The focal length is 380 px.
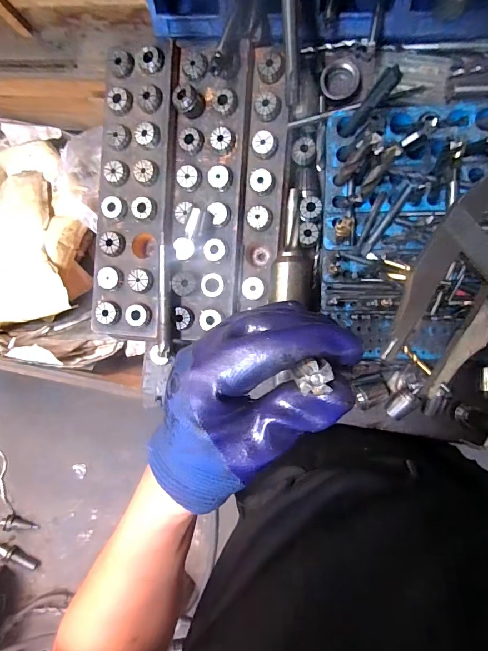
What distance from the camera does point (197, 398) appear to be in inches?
7.81

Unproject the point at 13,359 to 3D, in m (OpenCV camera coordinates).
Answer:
(-0.449, 0.068, 0.726)

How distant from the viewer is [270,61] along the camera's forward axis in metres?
0.461

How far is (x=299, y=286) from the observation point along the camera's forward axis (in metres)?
0.459

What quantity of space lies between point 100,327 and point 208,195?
0.221m

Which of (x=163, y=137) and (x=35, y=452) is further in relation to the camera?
(x=35, y=452)

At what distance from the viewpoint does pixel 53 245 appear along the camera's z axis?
2.583ft

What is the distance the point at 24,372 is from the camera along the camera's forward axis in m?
0.724

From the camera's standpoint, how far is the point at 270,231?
1.608 feet

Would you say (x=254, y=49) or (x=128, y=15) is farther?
(x=128, y=15)

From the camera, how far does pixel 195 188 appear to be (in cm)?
48.9

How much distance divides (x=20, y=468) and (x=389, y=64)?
170.2cm

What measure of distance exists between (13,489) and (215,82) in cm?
160.8

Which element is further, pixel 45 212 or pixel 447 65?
pixel 45 212

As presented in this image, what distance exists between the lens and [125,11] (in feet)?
1.962

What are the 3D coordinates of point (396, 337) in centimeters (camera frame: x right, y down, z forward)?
(19.5, 1.5, 48.6)

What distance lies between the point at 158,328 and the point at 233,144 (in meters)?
0.248

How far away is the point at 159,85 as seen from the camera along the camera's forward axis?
0.466 meters

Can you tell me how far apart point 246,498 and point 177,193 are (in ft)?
1.283

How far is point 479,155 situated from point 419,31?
0.173 meters

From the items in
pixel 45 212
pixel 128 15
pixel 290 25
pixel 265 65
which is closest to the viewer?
pixel 290 25

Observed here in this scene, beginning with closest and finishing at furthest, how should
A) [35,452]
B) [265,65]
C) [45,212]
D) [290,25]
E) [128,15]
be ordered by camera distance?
1. [290,25]
2. [265,65]
3. [128,15]
4. [45,212]
5. [35,452]

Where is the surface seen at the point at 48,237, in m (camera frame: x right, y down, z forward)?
(-0.409, -0.183, 0.786)
